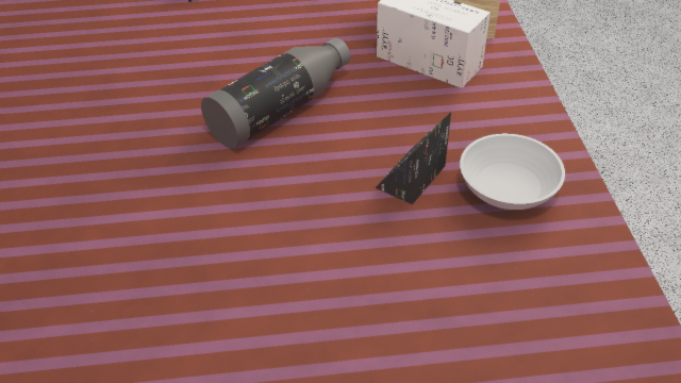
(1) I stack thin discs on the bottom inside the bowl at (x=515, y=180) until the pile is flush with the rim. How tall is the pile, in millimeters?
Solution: 21
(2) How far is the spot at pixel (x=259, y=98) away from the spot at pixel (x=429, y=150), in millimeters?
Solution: 170
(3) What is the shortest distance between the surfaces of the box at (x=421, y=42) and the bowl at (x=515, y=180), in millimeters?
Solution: 106
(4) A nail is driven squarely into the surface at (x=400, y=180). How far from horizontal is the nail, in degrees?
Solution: 0
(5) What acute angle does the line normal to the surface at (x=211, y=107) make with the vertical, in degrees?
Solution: 90
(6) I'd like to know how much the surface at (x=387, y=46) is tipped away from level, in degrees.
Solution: 90
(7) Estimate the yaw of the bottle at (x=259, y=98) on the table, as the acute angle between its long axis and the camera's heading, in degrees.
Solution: 46
